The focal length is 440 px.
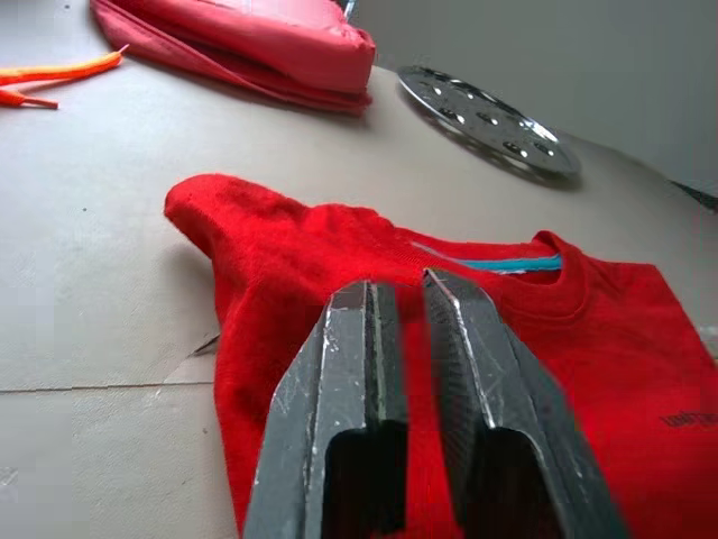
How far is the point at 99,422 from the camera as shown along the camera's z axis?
102mm

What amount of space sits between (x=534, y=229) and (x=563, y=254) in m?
0.04

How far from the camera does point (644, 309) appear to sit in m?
0.24

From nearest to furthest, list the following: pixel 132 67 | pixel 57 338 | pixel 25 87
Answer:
1. pixel 57 338
2. pixel 25 87
3. pixel 132 67

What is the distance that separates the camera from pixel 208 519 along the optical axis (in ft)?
0.31

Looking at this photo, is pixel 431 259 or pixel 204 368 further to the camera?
pixel 431 259

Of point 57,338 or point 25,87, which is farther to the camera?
point 25,87

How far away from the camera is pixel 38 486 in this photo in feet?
0.29

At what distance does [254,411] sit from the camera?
0.382 ft

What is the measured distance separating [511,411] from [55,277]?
0.13m

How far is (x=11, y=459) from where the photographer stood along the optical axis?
0.09 meters

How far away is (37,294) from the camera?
12.0cm

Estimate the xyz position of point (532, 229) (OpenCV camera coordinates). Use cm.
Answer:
(10.8, -2.4, 27.5)

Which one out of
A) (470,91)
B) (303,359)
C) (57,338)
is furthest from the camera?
(470,91)

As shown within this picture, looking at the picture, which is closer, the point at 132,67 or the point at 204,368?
the point at 204,368

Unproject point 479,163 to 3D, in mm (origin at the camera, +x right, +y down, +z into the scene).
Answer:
(94, -82, 345)

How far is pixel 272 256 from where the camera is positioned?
0.14m

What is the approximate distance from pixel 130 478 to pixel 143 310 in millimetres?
49

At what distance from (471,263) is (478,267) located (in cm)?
1.1

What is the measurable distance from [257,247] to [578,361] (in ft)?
0.50

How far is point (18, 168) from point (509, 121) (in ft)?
1.35

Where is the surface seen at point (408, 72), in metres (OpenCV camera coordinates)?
(0.048, -0.192, 0.431)

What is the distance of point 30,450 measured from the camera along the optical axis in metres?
0.09
